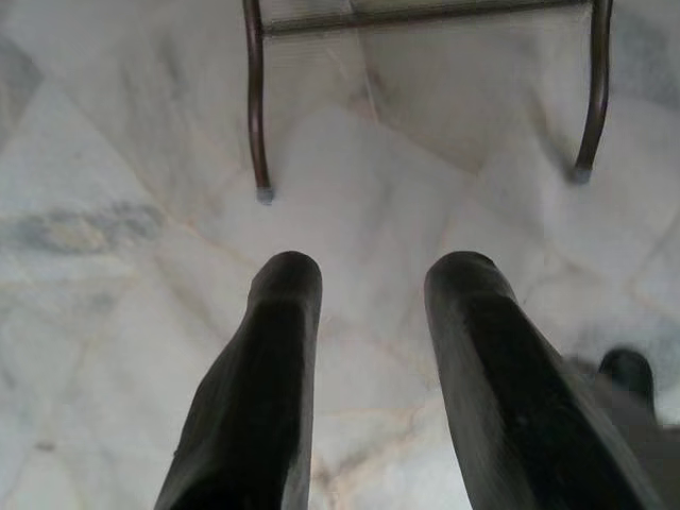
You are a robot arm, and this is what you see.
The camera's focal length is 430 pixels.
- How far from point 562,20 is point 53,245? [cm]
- 85.0 centimeters
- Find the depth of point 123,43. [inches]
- 27.8 inches
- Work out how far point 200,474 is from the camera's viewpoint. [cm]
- 7.4 centimeters
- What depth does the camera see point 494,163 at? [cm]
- 61.4 centimeters
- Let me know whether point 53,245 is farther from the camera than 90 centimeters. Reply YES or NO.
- NO
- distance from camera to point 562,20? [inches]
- 24.1 inches
